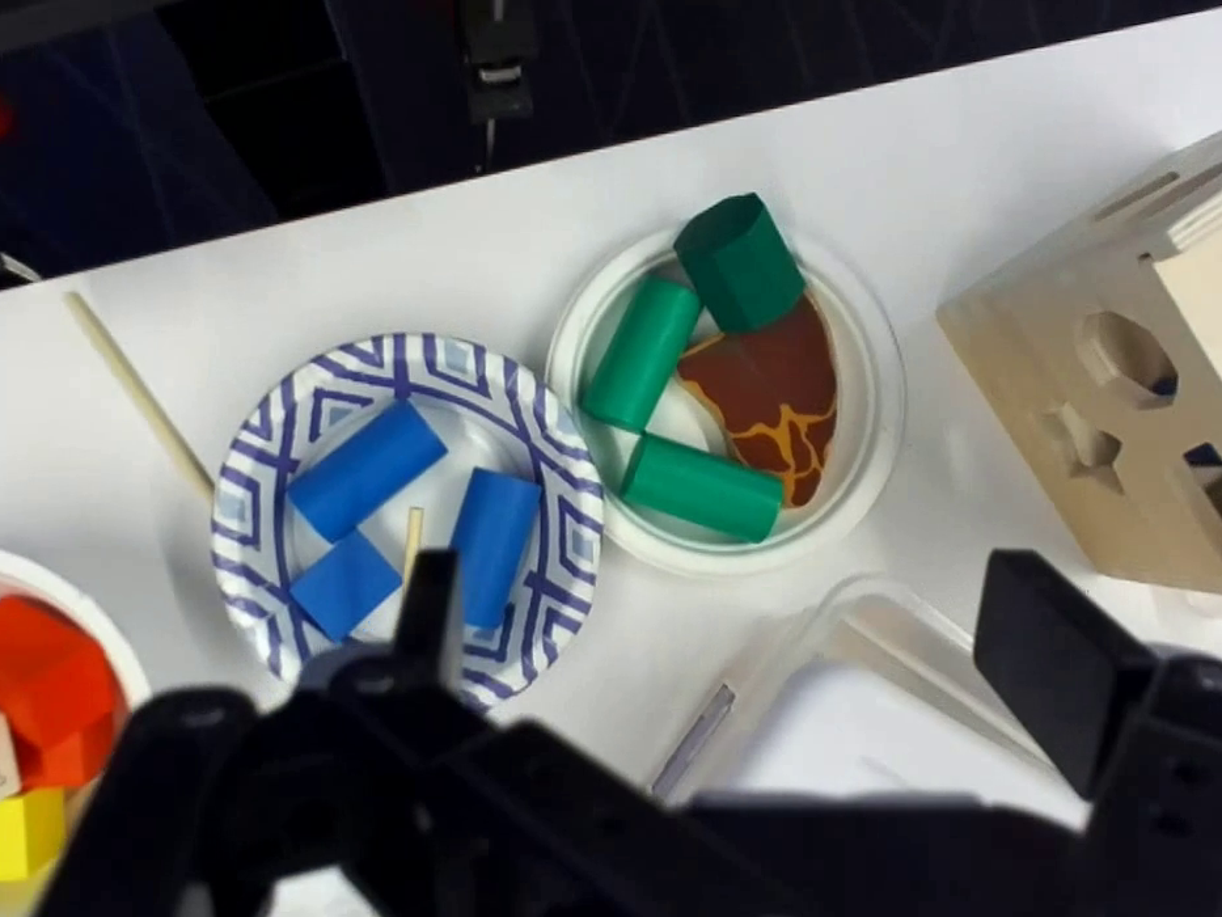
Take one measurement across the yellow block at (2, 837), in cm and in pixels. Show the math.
True size: about 3.0 cm
Edge pixels: (0, 800), (6, 881)
Size in the image = sqrt((6 - 0)^2 + (881 - 800)^2) = 81 px
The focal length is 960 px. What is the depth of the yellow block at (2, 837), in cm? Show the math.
Distance = focal length * true size / size in the image = 960 * 3.0 / 81 = 35.6 cm
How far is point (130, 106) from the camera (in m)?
1.181
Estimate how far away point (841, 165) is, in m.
0.428
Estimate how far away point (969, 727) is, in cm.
30.2
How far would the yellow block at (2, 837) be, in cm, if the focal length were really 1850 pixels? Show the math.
Distance = focal length * true size / size in the image = 1850 * 3.0 / 81 = 68.5 cm
